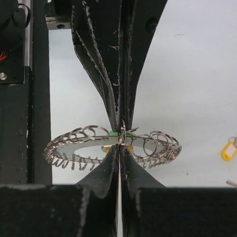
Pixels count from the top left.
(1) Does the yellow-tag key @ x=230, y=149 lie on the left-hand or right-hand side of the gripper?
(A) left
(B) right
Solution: (B)
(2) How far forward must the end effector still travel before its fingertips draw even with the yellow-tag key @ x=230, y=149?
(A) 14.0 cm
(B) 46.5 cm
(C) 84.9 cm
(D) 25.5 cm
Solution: (A)
